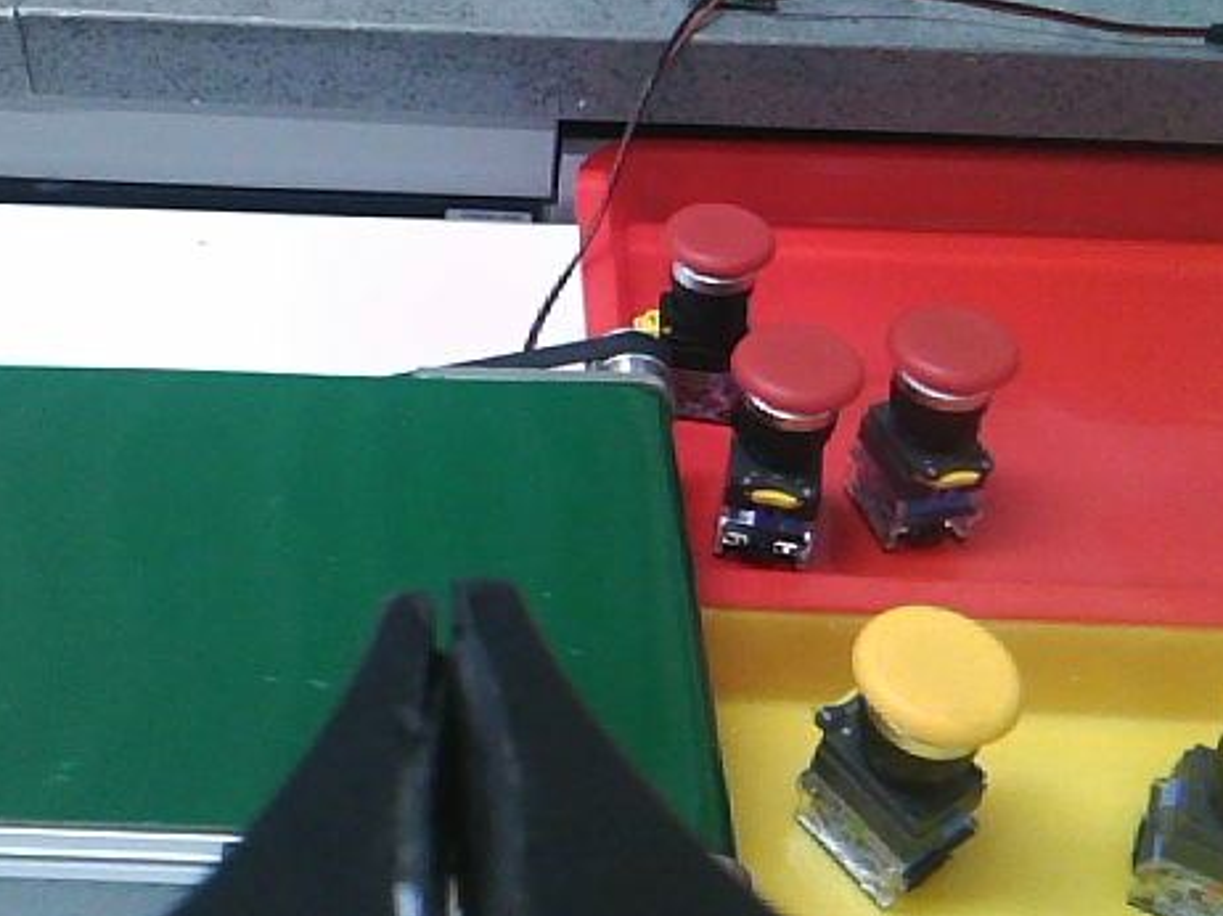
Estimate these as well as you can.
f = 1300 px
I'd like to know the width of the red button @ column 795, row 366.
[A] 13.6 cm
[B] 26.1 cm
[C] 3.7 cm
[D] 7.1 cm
C
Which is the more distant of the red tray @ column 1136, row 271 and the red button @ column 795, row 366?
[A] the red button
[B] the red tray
B
